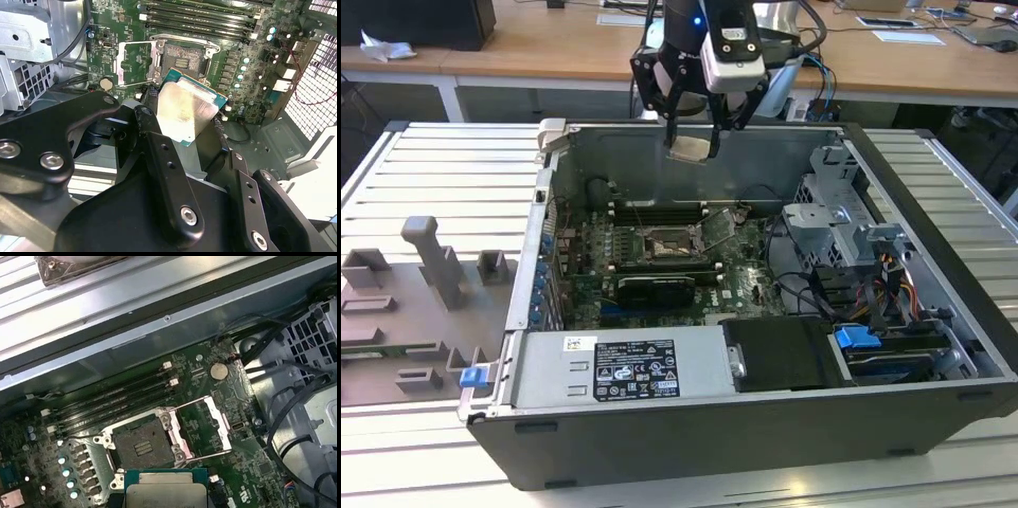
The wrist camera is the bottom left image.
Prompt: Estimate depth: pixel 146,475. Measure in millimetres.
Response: About 156 millimetres.

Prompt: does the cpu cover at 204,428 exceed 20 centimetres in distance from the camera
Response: Yep.

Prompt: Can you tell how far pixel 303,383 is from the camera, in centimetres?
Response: About 36.1 centimetres.

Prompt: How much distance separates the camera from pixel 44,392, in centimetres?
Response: About 31.3 centimetres.

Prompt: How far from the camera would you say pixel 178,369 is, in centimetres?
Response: About 34.8 centimetres.

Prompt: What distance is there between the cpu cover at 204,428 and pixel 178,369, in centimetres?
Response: About 7.4 centimetres.

